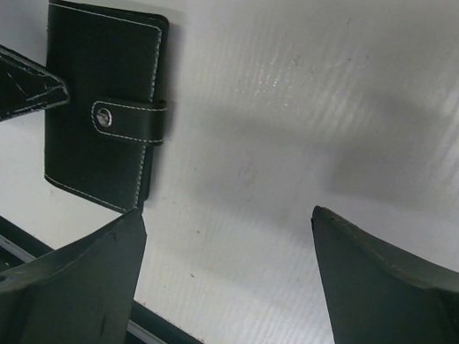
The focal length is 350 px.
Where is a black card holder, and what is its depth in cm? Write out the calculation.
Location: (106, 50)
Edges: (102, 205), (108, 8)
Size in the image = √((108 - 102)² + (205 - 8)²) = 197 px
Real size ≈ 10.5 cm
Distance from the camera = focal length · real size / size in the image = 350 · 10.5 / 197 = 18.7 cm
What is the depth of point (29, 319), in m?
0.06
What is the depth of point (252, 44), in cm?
16.1
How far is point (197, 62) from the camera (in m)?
0.17
